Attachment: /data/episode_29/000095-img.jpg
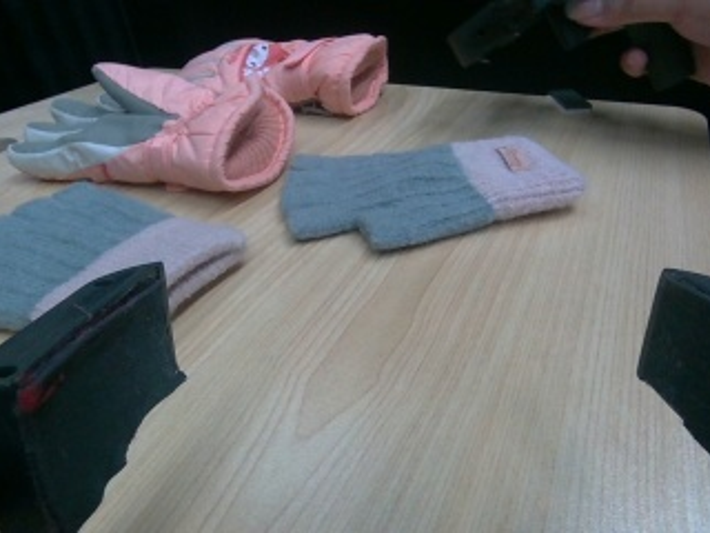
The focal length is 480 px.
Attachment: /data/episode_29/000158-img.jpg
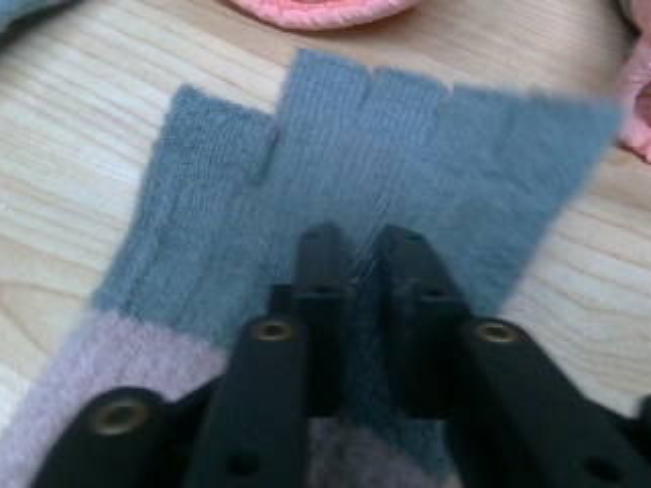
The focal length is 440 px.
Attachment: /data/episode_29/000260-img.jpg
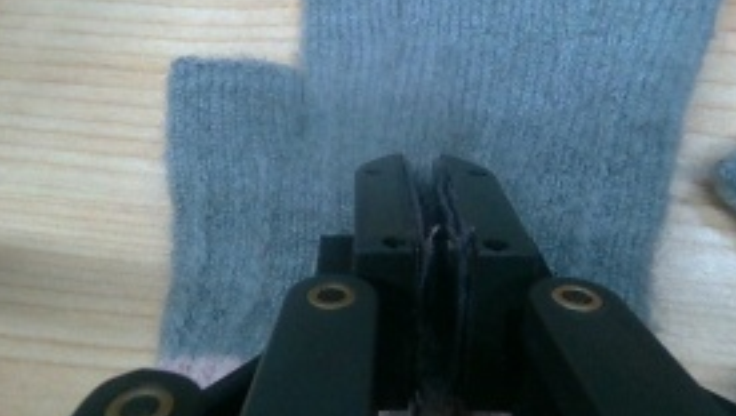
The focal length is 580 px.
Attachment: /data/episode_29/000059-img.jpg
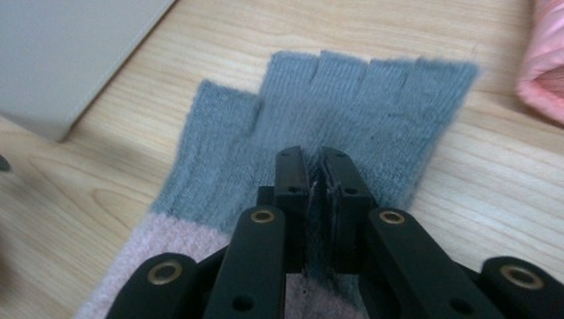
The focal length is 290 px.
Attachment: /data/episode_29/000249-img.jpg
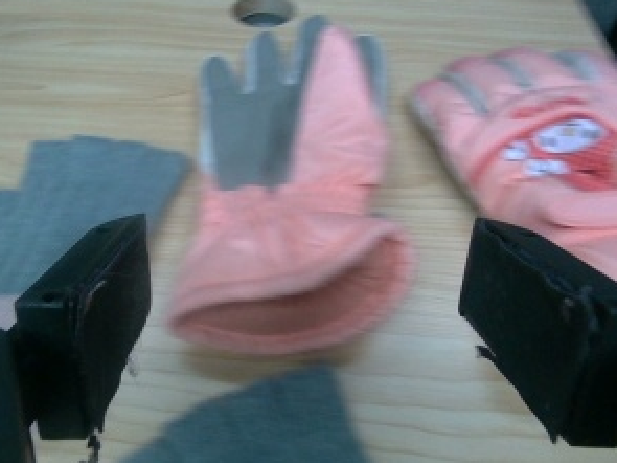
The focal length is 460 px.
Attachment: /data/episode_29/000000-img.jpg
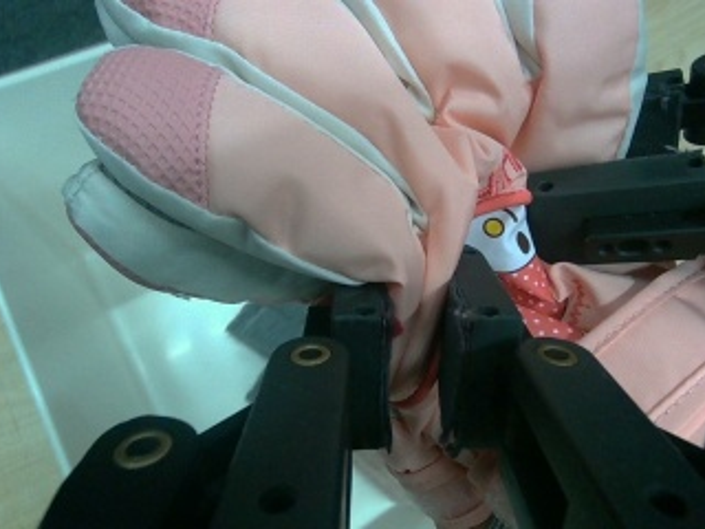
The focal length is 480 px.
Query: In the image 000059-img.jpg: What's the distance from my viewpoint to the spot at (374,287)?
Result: 67 millimeters
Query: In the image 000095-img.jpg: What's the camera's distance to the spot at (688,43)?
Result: 290 millimeters
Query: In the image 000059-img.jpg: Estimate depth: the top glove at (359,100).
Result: 138 millimeters
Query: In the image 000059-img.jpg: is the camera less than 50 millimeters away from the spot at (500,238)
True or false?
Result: false
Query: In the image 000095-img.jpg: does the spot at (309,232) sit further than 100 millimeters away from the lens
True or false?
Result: true
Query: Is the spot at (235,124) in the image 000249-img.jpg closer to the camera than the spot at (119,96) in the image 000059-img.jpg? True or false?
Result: false
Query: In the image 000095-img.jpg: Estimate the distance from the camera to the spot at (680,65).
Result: 294 millimeters
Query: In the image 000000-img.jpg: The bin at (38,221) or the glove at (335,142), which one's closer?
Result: the glove
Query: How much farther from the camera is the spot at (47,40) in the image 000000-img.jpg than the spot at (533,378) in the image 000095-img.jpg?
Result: 1029 millimeters
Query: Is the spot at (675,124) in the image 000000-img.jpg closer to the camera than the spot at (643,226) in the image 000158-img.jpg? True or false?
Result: true
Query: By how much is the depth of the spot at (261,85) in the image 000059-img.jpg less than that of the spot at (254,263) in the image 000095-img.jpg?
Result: 79 millimeters
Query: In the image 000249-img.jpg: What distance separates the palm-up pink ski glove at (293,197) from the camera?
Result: 199 millimeters
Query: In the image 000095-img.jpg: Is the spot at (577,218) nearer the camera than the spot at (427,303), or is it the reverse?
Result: the spot at (427,303)
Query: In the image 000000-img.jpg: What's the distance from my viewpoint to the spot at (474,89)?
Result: 86 millimeters
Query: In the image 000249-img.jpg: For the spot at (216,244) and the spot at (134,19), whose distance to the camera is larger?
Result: the spot at (134,19)
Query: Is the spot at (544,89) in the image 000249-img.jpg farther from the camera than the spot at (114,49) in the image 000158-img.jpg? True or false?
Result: true
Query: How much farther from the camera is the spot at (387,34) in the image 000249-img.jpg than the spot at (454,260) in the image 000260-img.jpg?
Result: 262 millimeters
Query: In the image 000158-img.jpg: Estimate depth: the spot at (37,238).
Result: 113 millimeters
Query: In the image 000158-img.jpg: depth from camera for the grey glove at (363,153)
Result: 118 millimeters
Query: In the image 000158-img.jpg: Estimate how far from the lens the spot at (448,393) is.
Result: 76 millimeters
